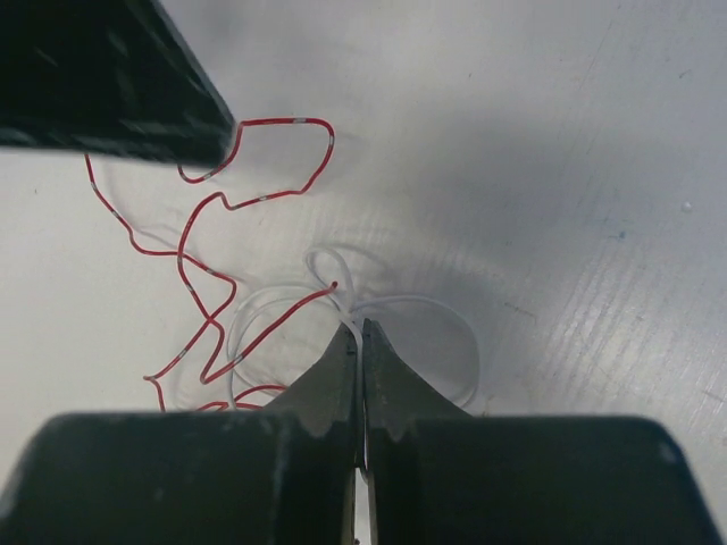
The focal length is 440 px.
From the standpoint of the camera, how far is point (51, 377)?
0.672 feet

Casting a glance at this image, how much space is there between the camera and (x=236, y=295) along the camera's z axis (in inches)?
6.83

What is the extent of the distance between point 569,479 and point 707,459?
0.14 m

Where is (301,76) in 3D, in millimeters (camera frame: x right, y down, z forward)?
(-23, -75, 163)

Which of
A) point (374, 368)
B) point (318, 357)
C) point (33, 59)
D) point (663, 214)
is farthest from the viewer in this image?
point (318, 357)

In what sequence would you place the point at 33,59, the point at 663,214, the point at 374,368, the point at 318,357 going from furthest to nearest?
the point at 318,357, the point at 663,214, the point at 374,368, the point at 33,59

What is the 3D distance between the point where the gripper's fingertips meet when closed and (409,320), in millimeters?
17

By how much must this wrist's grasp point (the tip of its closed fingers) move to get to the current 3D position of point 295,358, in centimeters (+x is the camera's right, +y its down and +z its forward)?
(-2.5, 1.2, 1.7)

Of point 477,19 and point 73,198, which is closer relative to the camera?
point 477,19

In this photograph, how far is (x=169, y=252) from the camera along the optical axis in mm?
183

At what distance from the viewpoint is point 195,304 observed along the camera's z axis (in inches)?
7.06

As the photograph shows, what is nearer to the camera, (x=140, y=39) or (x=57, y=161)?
(x=140, y=39)

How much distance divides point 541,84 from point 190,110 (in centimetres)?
10.7

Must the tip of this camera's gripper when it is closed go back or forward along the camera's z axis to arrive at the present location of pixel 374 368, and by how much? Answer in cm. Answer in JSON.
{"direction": "back", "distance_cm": 4.9}

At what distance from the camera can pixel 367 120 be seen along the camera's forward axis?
15.6cm

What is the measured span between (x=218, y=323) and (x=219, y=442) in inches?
5.98

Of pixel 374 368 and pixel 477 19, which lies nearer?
pixel 374 368

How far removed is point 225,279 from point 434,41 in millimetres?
115

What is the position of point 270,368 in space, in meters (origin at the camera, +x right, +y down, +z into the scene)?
(-0.036, 0.034, 0.170)

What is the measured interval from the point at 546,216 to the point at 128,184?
167 millimetres

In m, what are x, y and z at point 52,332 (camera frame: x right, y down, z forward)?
(-0.145, 0.025, 0.204)

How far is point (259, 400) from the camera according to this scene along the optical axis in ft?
0.56

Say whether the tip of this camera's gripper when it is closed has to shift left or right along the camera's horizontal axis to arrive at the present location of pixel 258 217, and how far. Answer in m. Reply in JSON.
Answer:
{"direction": "left", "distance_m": 0.039}

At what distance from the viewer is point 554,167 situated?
0.452 feet

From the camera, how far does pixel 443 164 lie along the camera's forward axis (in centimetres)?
14.8

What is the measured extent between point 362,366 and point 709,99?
4.86 inches

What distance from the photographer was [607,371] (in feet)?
0.44
